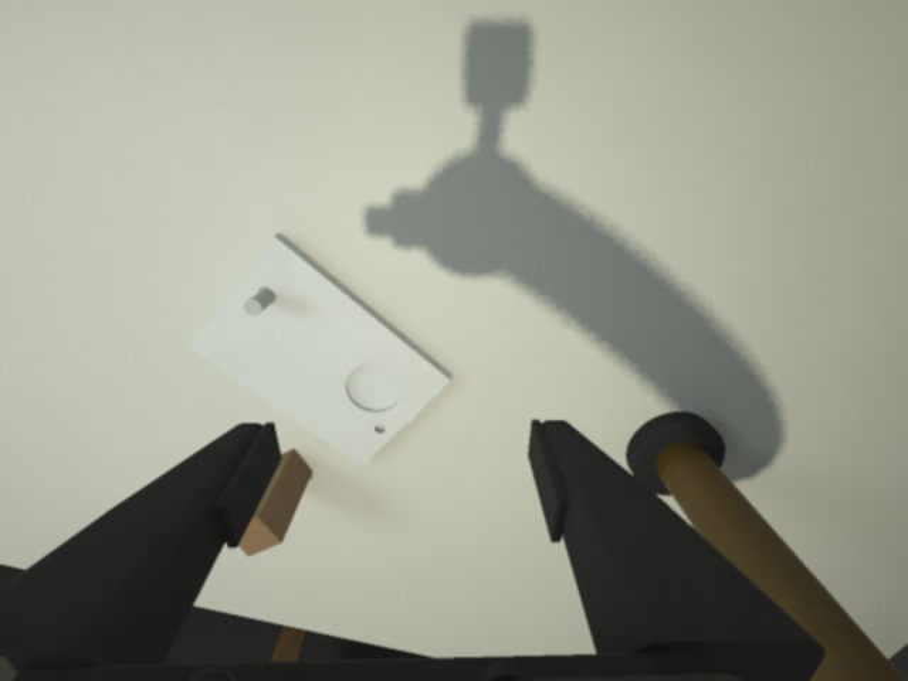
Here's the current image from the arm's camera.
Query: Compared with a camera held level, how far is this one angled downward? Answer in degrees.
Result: About 67 degrees
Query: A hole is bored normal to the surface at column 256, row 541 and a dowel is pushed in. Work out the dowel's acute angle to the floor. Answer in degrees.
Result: About 90 degrees
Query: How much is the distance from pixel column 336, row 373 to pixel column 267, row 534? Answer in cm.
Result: About 14.0 centimetres
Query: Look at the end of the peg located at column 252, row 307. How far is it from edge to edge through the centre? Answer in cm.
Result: About 1.3 centimetres
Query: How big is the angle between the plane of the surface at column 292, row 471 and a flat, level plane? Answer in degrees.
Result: About 90 degrees
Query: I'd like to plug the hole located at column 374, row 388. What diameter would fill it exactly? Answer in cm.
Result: About 5.1 centimetres
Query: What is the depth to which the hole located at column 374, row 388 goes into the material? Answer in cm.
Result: About 0.6 centimetres
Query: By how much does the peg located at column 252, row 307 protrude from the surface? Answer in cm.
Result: About 2.9 centimetres
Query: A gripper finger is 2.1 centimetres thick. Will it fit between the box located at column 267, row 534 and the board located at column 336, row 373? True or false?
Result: True
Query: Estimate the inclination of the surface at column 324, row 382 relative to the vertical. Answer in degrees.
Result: About 90 degrees
